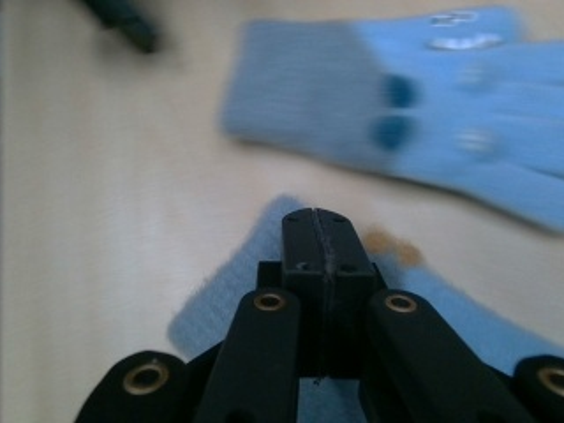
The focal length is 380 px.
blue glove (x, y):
228,281
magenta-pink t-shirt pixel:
not found
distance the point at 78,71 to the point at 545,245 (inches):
8
